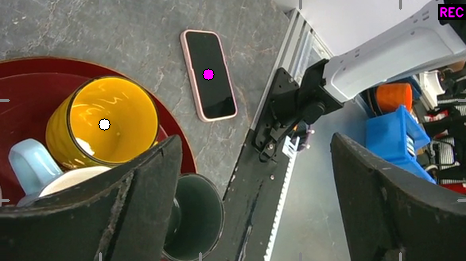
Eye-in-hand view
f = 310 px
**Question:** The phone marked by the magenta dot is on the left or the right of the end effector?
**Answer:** Left.

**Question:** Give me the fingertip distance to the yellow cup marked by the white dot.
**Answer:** 0.279 m.

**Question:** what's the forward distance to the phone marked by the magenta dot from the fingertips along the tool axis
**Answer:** 0.273 m.

